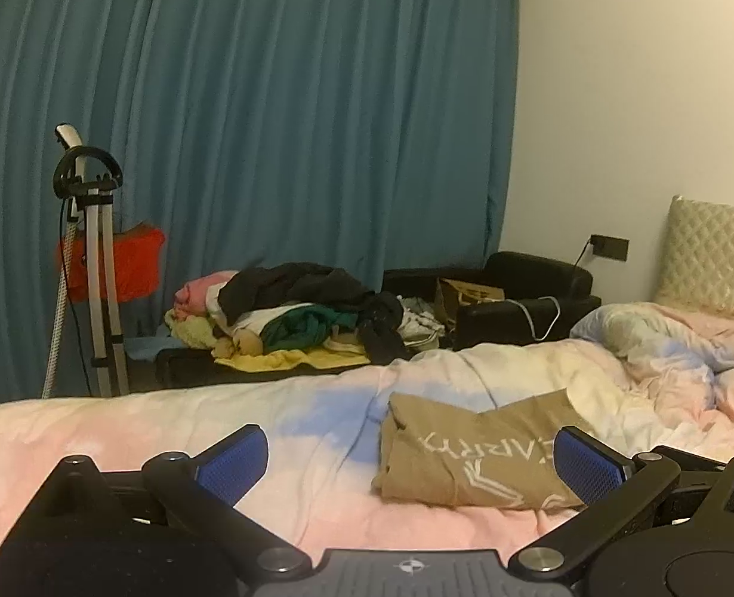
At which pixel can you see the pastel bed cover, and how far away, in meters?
[110,444], 0.459 meters

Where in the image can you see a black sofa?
[527,289]

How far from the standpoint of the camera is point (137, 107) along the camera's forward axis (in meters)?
1.31

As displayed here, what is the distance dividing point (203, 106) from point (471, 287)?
1.26m

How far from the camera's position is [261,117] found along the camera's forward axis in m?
1.55

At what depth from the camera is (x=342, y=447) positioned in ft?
1.74

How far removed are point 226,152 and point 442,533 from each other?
1.51m

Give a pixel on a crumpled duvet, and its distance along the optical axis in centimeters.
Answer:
[706,361], 73.5 centimeters

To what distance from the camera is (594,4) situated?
1.44 m

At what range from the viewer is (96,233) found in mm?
932

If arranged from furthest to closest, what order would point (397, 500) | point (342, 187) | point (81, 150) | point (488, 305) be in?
point (342, 187)
point (488, 305)
point (81, 150)
point (397, 500)

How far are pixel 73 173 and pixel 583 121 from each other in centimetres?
182.7

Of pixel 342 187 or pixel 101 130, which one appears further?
pixel 342 187

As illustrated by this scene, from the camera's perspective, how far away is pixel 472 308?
1335mm

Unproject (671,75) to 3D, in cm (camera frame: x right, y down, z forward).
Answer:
(109.5, -85.0, 119.6)

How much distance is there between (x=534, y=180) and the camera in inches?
74.85

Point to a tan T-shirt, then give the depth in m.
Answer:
(468, 462), 0.488 m

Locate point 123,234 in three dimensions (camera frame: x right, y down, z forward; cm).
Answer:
(-71.3, -18.9, 114.5)

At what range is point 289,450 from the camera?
1.704ft

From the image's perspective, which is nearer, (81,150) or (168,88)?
(81,150)

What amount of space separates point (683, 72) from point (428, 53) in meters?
1.10

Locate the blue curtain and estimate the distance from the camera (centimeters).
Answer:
[229, 116], 150.9 centimeters

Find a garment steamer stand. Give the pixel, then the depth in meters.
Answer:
(92, 265), 0.936 meters
